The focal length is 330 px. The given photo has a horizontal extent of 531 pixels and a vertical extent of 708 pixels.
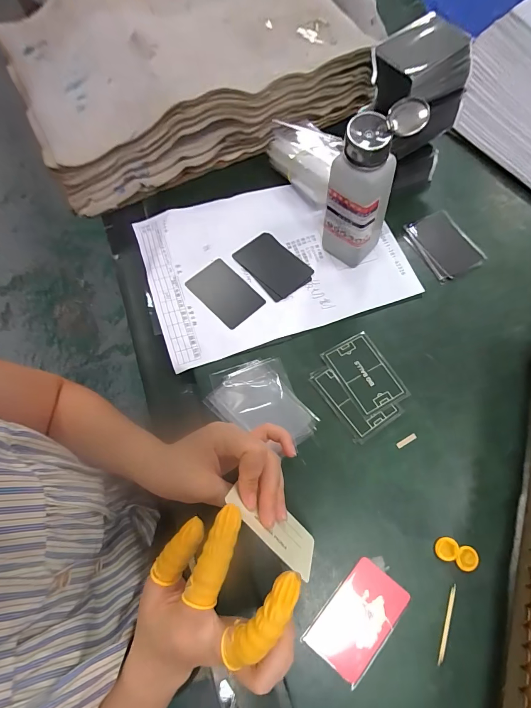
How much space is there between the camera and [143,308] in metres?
0.442

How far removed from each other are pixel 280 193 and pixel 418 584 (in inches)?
18.95

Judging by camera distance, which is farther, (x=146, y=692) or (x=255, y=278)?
(x=255, y=278)

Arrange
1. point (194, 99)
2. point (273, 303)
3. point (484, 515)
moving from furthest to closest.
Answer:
point (194, 99)
point (273, 303)
point (484, 515)

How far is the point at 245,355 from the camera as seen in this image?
1.221ft

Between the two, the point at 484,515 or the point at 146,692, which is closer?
the point at 146,692

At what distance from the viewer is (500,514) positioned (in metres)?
0.258

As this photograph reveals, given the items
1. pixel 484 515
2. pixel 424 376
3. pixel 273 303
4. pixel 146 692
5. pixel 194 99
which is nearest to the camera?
pixel 146 692

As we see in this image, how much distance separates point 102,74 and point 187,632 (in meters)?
0.574

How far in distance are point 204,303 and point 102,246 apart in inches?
52.86

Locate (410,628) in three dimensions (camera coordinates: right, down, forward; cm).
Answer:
(12.5, 23.7, 22.4)

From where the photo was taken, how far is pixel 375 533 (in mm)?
266

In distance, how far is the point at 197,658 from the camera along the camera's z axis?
0.178 meters

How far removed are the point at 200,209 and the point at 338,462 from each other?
36.1 cm

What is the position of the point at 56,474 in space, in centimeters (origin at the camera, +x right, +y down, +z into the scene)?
(-15.8, 9.9, 26.4)

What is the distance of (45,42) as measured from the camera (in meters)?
0.524

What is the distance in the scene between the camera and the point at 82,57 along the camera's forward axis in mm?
490

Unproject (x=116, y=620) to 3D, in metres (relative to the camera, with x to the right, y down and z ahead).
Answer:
(-0.127, 0.233, 0.260)

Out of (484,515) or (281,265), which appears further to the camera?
(281,265)

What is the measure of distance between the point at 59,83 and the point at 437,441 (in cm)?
58.6

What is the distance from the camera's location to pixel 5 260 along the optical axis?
156.4cm

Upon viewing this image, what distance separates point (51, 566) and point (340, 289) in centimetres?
37.2

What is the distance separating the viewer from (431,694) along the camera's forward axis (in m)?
0.200
